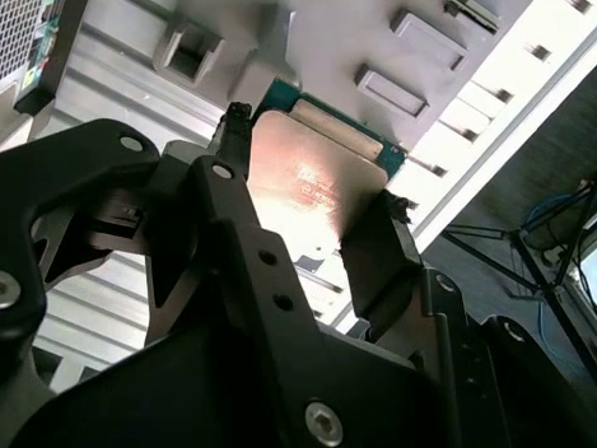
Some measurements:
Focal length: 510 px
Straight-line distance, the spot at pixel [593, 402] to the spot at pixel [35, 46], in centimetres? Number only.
215.2
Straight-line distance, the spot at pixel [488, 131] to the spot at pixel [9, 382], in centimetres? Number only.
42.0
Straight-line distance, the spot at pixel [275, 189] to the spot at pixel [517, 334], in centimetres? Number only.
7.2
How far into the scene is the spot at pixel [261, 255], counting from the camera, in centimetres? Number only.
8.7
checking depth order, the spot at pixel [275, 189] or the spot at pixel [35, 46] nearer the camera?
spot at pixel [275, 189]
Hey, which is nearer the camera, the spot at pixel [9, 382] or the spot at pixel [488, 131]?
spot at pixel [9, 382]
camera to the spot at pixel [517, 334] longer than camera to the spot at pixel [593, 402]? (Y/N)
N
